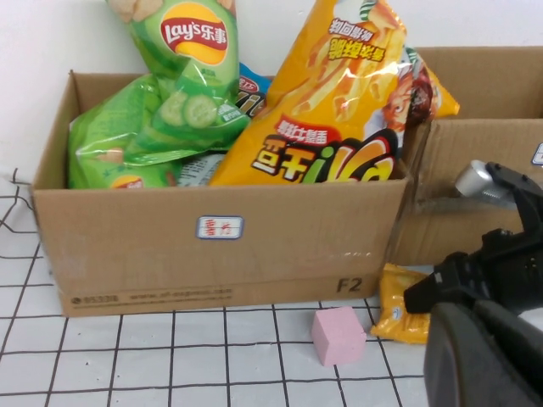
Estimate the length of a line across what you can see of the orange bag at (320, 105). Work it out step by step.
Real size ≈ 13.4 cm
Edges: (275, 79), (399, 152)
Size in the image = √((399 − 275)² + (152 − 79)²) = 144 px
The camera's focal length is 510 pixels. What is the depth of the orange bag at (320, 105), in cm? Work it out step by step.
Distance from the camera = focal length × real size ÷ size in the image = 510 × 13.4 ÷ 144 = 47.5 cm
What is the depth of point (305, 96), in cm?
44.5
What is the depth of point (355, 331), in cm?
46.1
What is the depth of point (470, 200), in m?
0.538
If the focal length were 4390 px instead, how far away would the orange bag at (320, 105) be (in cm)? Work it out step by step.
Distance from the camera = focal length × real size ÷ size in the image = 4390 × 13.4 ÷ 144 = 408.5 cm
